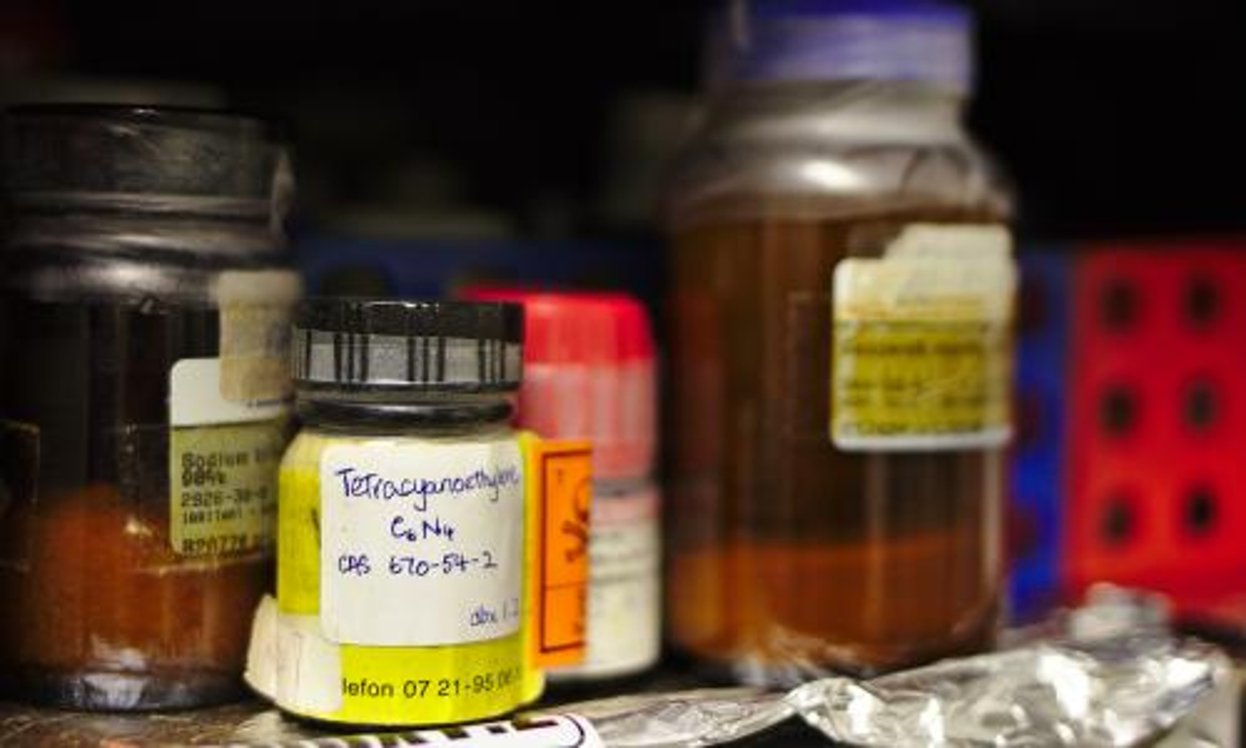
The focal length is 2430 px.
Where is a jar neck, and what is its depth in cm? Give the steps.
Position in the image: (838, 110)
Opposite edges: (711, 110), (963, 113)
Apparent size = sqrt((963 - 711)^2 + (113 - 110)^2) = 252 px
Real size: about 5.2 cm
Depth = focal length * real size / apparent size = 2430 * 5.2 / 252 = 50.1 cm
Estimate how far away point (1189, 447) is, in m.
0.633
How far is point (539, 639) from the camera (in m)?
0.468
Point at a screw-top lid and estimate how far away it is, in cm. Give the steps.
Position in the image: (407, 345)
Opposite edges: (292, 345), (522, 347)
Apparent size = sqrt((522 - 292)^2 + (347 - 345)^2) = 230 px
Real size: about 4.2 cm
Depth = focal length * real size / apparent size = 2430 * 4.2 / 230 = 44.4 cm
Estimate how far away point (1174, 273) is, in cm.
62.3
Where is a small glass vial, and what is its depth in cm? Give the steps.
Position in the image: (402, 519)
Opposite edges: (392, 724), (412, 305)
Apparent size = sqrt((412 - 392)^2 + (724 - 305)^2) = 419 px
Real size: about 7.6 cm
Depth = focal length * real size / apparent size = 2430 * 7.6 / 419 = 44.1 cm
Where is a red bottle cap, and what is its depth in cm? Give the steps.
Position in the image: (586, 375)
Opposite edges: (539, 292), (646, 474)
Apparent size = sqrt((646 - 539)^2 + (474 - 292)^2) = 211 px
Real size: about 4.2 cm
Depth = focal length * real size / apparent size = 2430 * 4.2 / 211 = 48.4 cm
